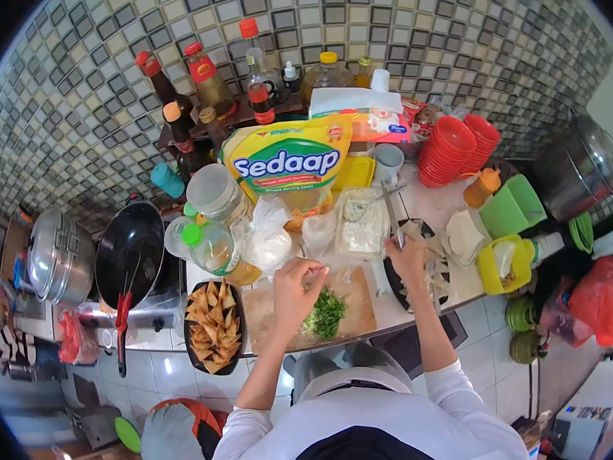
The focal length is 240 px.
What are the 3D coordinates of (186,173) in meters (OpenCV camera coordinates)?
(-0.263, -0.124, 0.460)

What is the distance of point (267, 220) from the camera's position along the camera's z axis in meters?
0.340

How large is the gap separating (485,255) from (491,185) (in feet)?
0.590

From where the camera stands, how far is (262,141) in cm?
32.9

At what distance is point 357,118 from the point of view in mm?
377

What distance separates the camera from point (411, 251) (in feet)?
1.357

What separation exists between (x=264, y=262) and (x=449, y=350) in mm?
381

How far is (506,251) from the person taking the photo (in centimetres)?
39.7

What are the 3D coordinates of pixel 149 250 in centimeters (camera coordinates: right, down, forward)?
(-50.7, 6.1, 63.3)

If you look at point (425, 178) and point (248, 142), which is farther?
point (425, 178)

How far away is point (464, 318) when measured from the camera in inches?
46.45

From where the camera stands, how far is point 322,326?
409mm

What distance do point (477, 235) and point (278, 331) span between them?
1.669ft

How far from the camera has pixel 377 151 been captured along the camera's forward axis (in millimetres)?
567

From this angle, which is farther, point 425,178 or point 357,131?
point 425,178

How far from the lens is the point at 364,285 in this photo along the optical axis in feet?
1.448

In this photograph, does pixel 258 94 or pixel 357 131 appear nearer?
pixel 258 94

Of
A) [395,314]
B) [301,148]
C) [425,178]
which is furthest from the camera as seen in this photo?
[425,178]

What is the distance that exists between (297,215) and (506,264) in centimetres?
49.2

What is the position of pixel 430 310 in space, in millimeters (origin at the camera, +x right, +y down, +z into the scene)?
(215, 140, 352)

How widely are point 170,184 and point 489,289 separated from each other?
0.772 m

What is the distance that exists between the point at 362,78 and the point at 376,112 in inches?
6.20

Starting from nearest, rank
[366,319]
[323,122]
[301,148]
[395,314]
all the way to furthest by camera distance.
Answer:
[323,122] < [301,148] < [366,319] < [395,314]
